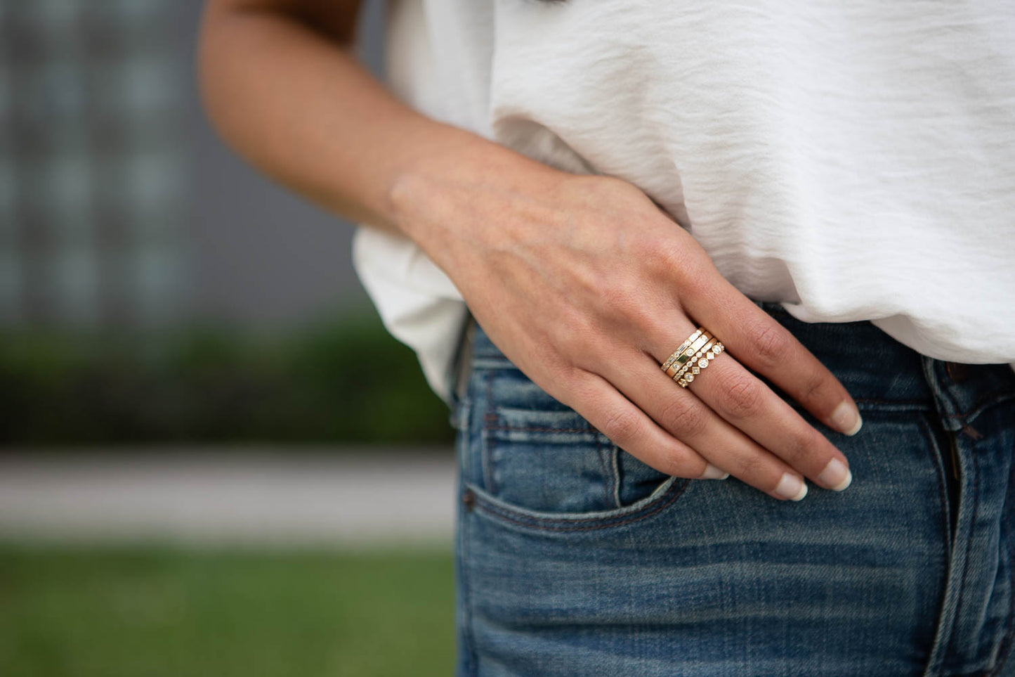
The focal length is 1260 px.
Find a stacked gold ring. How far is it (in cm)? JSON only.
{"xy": [692, 357], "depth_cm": 40.2}
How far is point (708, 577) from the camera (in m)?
0.411
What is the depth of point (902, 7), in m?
0.395
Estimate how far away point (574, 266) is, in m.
0.408
